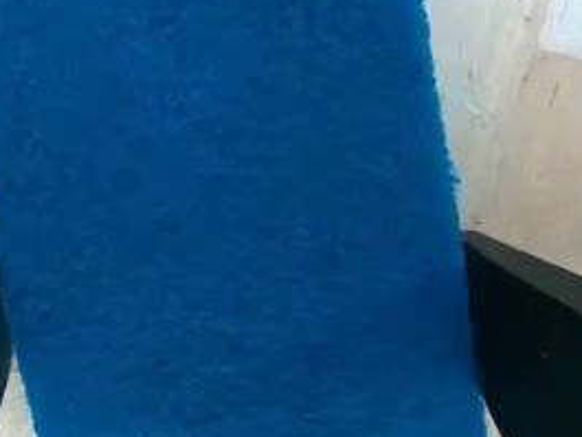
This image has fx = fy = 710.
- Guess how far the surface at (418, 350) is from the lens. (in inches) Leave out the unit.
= 4.0
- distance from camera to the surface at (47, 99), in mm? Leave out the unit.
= 86
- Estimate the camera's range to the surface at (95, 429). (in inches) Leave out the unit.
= 3.8
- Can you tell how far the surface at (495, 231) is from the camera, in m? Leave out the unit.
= 0.113
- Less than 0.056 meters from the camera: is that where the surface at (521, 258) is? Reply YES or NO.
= NO
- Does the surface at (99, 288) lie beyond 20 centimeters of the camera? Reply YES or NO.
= NO
